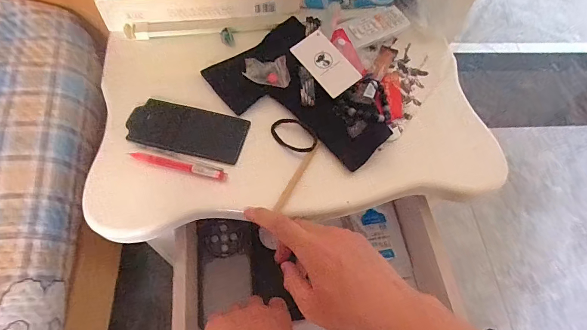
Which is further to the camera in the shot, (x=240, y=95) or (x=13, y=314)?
(x=240, y=95)

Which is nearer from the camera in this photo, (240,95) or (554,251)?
(240,95)

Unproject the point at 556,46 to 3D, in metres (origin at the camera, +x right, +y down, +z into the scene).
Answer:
(1.012, -0.457, 1.330)

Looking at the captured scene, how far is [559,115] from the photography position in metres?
1.168

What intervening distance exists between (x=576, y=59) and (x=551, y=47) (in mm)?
124

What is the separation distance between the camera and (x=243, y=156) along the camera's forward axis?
16.65 inches

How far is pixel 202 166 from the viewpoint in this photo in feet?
1.331

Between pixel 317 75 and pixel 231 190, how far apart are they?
18.2cm

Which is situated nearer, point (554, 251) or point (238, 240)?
point (238, 240)

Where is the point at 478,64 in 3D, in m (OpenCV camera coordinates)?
(0.653, -0.354, 1.218)

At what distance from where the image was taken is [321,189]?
0.407 metres

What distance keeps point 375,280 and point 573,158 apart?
110.2cm

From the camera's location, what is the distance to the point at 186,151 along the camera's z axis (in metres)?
0.416

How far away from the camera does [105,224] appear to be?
0.374 meters

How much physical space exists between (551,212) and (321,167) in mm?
903

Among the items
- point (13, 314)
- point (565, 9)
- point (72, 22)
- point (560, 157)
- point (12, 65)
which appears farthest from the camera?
point (565, 9)

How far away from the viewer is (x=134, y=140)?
41.6cm

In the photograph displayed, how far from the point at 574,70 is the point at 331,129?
1.281 m

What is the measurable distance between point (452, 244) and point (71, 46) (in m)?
0.895

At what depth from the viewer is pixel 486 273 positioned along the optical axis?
85.9 cm

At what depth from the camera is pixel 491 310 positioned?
2.660ft

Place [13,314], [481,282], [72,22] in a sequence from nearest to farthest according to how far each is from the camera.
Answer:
[13,314] < [72,22] < [481,282]

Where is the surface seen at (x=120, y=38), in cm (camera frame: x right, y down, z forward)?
(-24.7, -18.1, 49.2)
